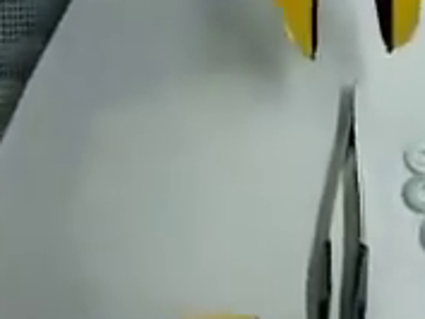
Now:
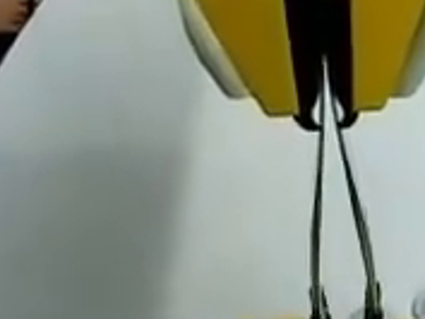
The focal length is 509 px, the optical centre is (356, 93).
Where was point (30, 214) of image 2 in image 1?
[134, 67]
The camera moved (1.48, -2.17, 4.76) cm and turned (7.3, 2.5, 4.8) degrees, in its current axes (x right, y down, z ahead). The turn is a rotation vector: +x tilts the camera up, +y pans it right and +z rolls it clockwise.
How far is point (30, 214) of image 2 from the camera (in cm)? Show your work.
Match in image 1: (134, 67)
Lens distortion: too large to triangulate
Depth ≈ 15.7 cm
